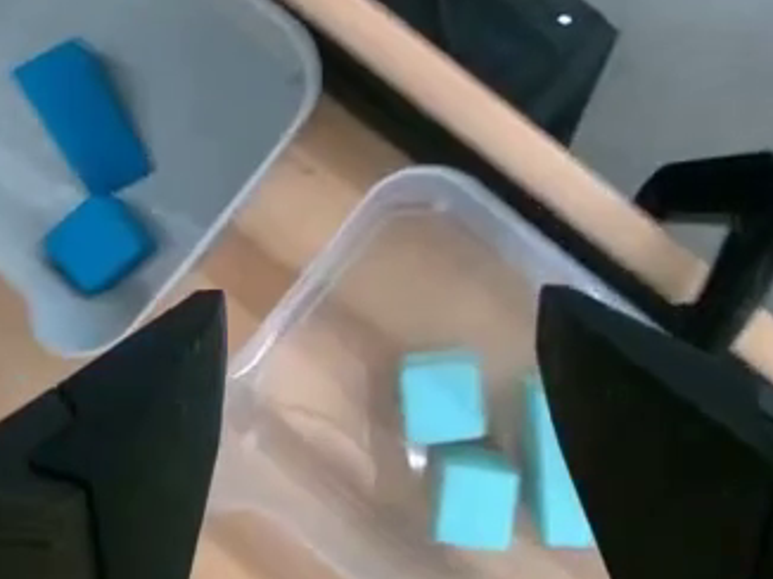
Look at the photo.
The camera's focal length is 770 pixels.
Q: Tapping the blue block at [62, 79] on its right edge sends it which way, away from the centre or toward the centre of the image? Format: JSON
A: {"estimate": "away from the centre"}
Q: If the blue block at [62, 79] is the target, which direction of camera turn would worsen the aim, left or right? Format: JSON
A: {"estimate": "right"}
